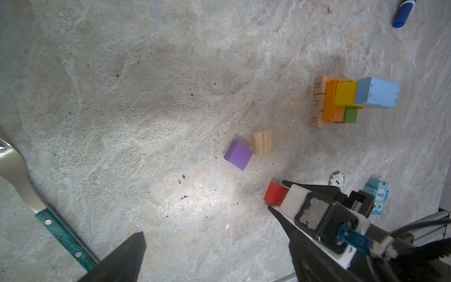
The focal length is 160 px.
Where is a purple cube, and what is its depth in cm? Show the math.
Position in the image: (238, 155)
Edges: (229, 148), (249, 160)
Apparent span = √((249 − 229)² + (160 − 148)²) = 23 px
Physical span ≈ 3.3 cm
Depth = focal length × physical span / apparent span = 160 × 3.3 / 23 = 23.0 cm
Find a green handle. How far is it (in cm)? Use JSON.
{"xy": [60, 230], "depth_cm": 16.6}
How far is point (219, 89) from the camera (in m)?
0.208
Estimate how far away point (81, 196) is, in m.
0.176
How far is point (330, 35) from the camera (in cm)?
25.2
